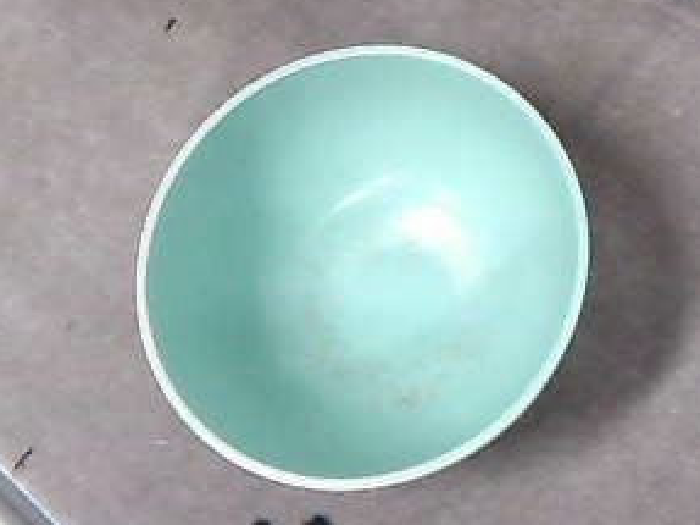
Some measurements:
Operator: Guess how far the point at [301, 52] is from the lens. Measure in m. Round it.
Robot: It's 0.37 m away.
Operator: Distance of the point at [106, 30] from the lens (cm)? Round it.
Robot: I'd say 39 cm.
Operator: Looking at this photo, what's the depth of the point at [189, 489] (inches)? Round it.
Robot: That's 13 in.
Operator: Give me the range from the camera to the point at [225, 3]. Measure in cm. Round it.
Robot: Approximately 38 cm.
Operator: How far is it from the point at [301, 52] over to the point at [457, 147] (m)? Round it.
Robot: The distance is about 0.08 m.
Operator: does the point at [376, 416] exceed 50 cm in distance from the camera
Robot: No
